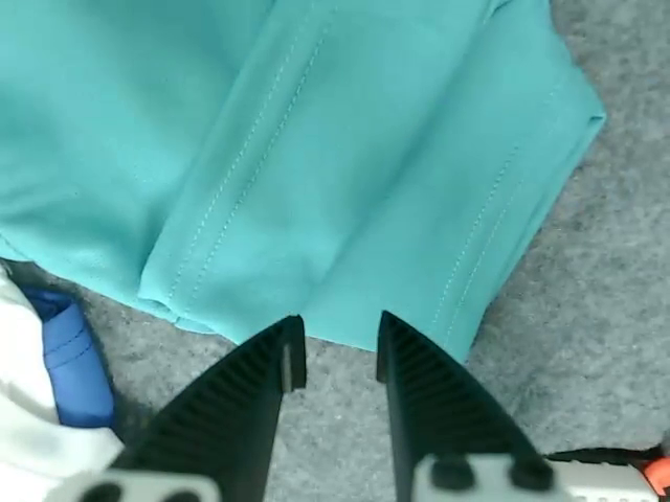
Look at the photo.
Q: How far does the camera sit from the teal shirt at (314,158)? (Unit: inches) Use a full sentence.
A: From the viewpoint of this photo, the teal shirt at (314,158) is 6.1 inches away.
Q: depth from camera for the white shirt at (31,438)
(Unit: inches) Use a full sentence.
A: The distance between the lens and the white shirt at (31,438) is 6.9 inches.
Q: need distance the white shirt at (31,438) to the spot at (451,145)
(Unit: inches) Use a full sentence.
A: Between the white shirt at (31,438) and the spot at (451,145), the distance is 7.2 inches.
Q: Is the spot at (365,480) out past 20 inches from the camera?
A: No.
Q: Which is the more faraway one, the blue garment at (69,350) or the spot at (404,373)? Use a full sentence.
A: Between the blue garment at (69,350) and the spot at (404,373), the greater distance from the camera belongs to the blue garment at (69,350).
